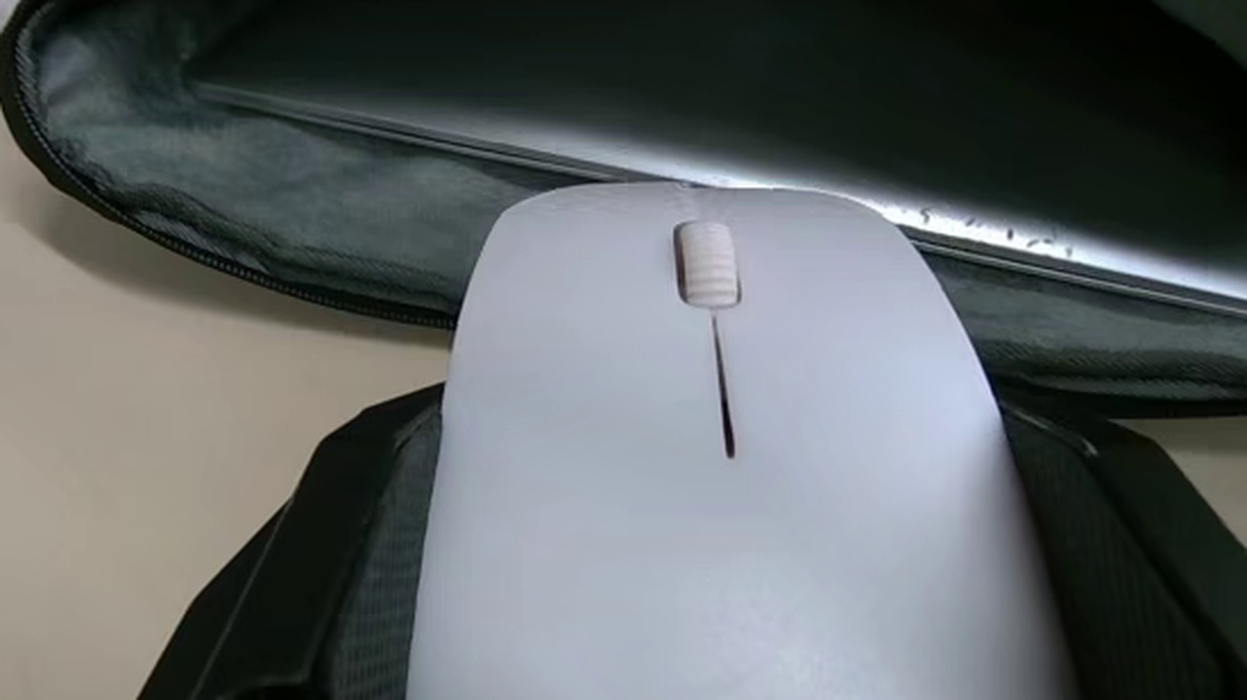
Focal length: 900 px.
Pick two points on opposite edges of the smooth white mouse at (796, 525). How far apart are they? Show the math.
True size ≈ 5.2 cm
Edges: (429, 525), (1030, 525)
Size in the image = 1030 − 429 = 601 px
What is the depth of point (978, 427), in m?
0.083
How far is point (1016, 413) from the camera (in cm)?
8.4
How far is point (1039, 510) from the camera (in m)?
0.077
